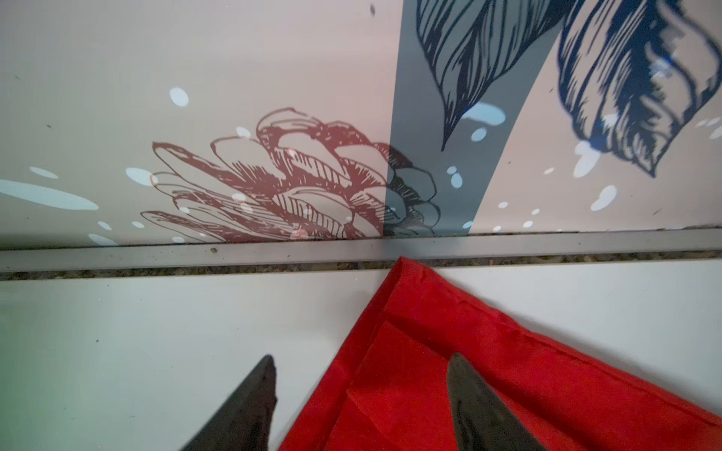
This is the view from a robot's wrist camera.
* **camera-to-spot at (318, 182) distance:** 0.206 m.
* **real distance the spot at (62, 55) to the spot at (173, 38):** 0.060 m.
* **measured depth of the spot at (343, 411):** 0.164 m.
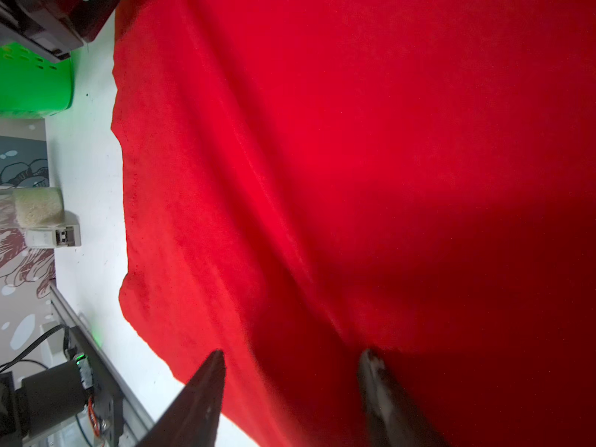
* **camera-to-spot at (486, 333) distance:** 0.074 m.
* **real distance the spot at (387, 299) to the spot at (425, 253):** 0.020 m.
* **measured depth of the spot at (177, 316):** 0.170 m.
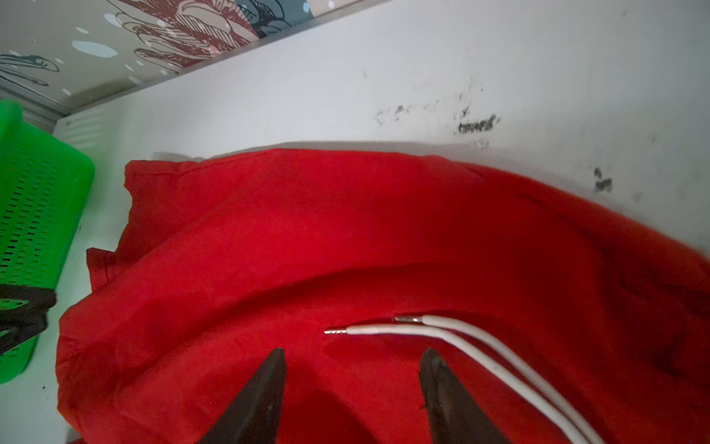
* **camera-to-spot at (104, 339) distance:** 0.242 m.
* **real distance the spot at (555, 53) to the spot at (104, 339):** 0.447 m.
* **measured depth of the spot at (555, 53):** 0.173 m.
